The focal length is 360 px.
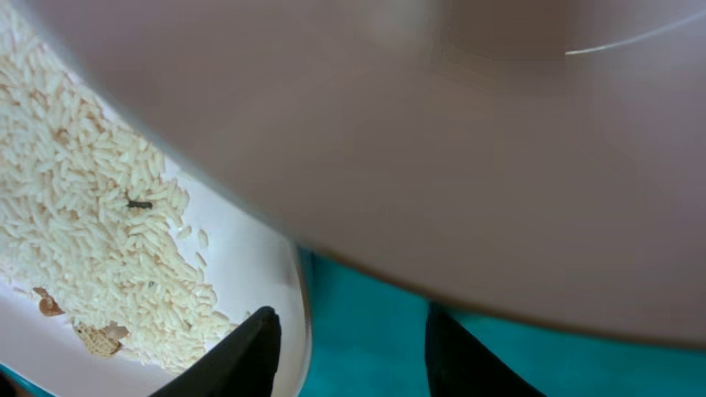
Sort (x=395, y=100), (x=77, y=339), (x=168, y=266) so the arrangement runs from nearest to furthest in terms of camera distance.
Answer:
(x=395, y=100)
(x=168, y=266)
(x=77, y=339)

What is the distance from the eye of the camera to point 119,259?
0.391 feet

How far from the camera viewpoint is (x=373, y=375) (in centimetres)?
13.0

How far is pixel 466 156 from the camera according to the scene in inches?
3.40

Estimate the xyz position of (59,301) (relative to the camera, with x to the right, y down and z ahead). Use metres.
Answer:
(-0.118, 0.041, 0.142)

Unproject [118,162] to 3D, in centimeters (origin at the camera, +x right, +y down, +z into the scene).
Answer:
(-6.5, -1.0, 9.8)

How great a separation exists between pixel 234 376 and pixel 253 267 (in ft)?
0.178

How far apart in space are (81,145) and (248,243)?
0.052 metres

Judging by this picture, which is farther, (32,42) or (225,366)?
(32,42)

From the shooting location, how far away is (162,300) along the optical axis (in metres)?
0.124

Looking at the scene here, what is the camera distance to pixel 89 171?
10.0cm

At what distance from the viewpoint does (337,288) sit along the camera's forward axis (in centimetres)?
11.2

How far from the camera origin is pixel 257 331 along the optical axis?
78 mm

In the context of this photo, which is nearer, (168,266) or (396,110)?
(396,110)

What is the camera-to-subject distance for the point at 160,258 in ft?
0.376

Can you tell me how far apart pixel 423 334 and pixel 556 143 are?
0.228ft

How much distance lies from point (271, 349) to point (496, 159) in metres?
0.072

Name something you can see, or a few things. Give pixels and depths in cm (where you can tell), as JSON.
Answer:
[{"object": "large white plate", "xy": [237, 248], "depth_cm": 11.2}, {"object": "teal tray", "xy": [364, 332]}, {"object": "pale blurred bowl wall", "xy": [463, 132], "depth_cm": 8.5}]
